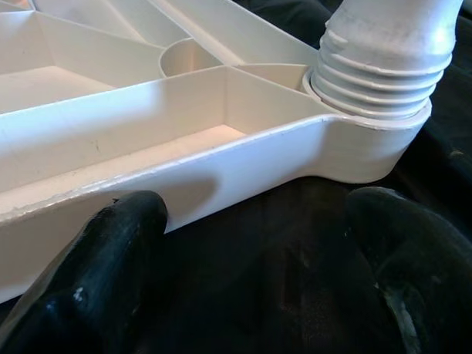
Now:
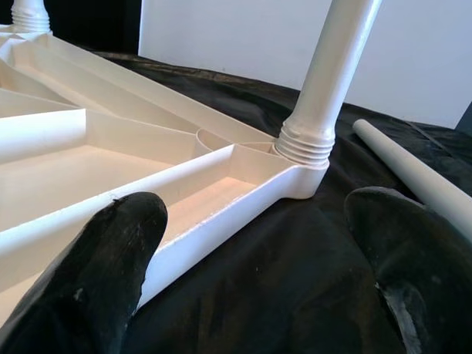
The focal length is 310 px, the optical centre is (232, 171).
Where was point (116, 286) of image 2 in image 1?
on the gripper
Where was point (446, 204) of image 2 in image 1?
out of view
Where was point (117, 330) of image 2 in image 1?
on the gripper
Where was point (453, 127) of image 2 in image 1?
out of view
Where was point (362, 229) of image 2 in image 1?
on the gripper
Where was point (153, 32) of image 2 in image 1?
out of view
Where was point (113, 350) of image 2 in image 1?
on the gripper
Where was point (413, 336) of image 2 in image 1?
on the gripper
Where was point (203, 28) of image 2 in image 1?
out of view
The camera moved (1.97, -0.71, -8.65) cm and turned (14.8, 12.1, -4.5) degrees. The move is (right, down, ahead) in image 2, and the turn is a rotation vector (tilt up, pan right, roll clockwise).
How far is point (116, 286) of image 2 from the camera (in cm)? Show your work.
Same point in image 1: it moves with the camera, so can't triangulate
Depth by eye ≈ 6.8 cm
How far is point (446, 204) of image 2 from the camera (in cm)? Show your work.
Same point in image 1: out of view, so can't triangulate
Depth by eye ≈ 28.1 cm
